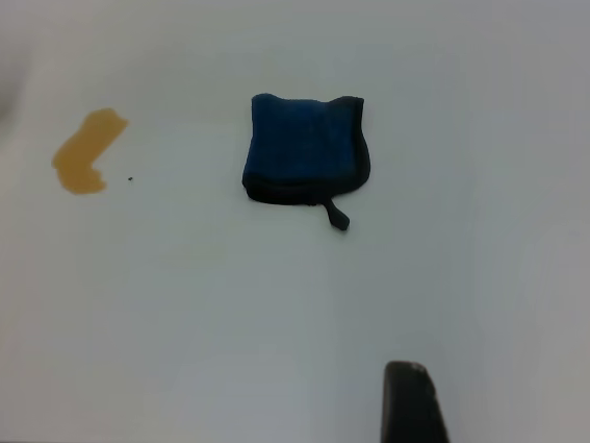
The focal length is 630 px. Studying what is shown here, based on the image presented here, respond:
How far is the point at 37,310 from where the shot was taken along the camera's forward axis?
0.520 m

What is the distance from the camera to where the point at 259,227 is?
0.559 metres

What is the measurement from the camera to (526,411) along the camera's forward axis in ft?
1.516

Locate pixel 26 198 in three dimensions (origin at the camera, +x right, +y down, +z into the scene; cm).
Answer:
(-24.7, -2.1, 58.5)

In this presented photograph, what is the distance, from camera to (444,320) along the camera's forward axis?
503mm

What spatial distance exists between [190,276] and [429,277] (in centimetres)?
19.9

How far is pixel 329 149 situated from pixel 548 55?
0.263 metres

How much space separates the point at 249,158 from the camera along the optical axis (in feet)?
1.925

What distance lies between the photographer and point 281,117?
61.7 centimetres

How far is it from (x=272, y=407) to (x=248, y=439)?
2.9 centimetres

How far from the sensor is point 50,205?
57.9 centimetres

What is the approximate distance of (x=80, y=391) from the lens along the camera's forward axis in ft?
1.575

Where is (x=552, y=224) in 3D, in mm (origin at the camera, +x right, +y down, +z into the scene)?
(220, 3, 550)

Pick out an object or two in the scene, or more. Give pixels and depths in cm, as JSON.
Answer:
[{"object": "rag", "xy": [305, 149], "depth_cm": 59.3}, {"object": "stain", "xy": [90, 150], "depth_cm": 61.5}]

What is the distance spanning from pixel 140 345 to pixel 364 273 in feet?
0.625

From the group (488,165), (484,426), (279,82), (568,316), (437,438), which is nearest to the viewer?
(437,438)

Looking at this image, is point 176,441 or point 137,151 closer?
point 176,441

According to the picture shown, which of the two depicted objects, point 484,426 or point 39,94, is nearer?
point 484,426
